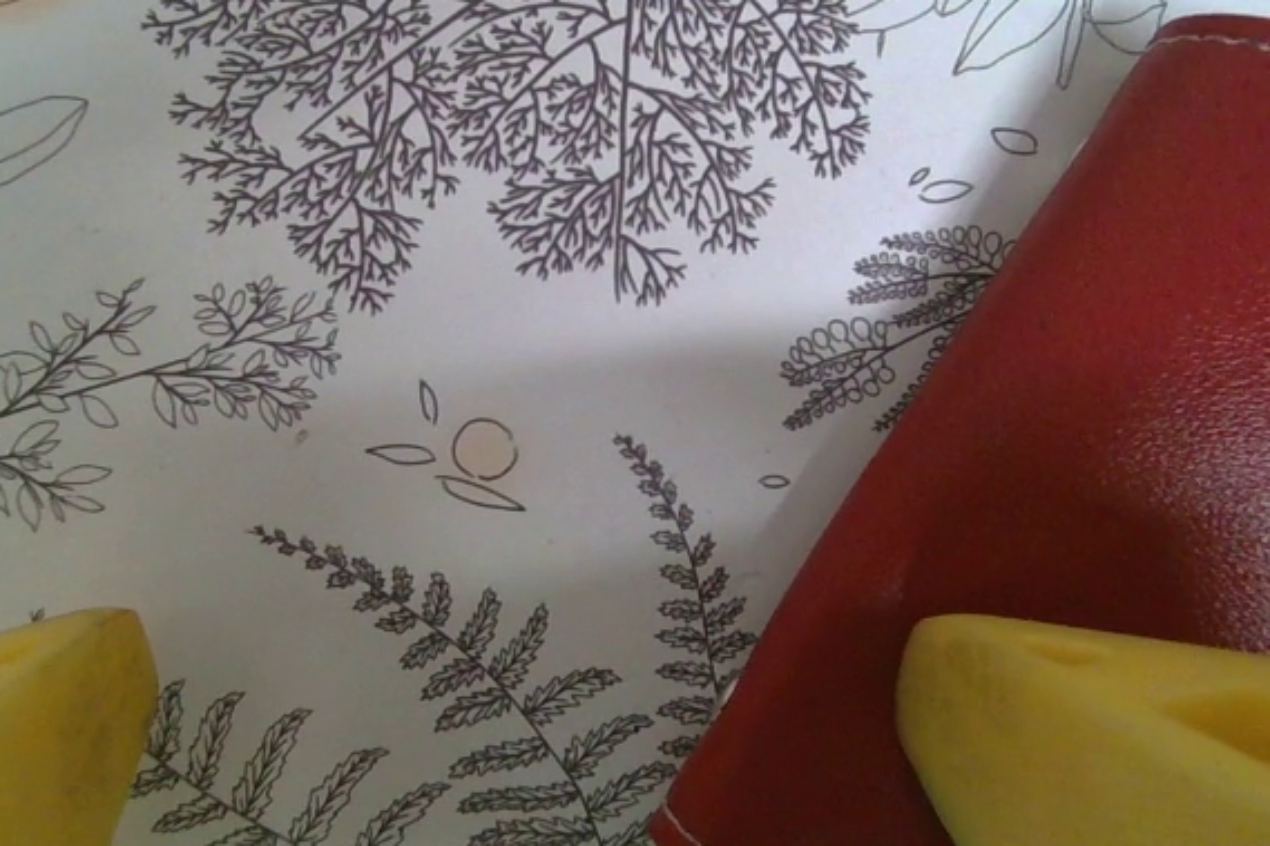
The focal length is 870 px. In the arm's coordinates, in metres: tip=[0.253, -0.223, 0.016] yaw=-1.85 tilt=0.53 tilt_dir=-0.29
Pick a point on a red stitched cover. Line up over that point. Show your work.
Red stitched cover: pixel (1074, 474)
Where the gripper would land: (579, 628)
Error right in the image ≈ 0.052 m
Error up in the image ≈ 0.017 m
Image right, in the arm's axes = (cos(yaw), sin(yaw)) = (cos(-1.85), sin(-1.85)) = (-0.276, -0.961)
Image up, in the arm's axes = (-sin(yaw), cos(yaw)) = (0.961, -0.276)
Move = error right × image right + error up × image up = 0.052 × (-0.276, -0.961) + 0.017 × (0.961, -0.276) = (0.002, -0.055) m
Goal = tip + move = (0.253, -0.223) + (0.002, -0.055) = (0.255, -0.278) m
Distance to move = √(0.002² + (-0.055)²) = 0.055 m
Already lined up (within 0.02 m)? 0.055 ≥ 0.02, so no
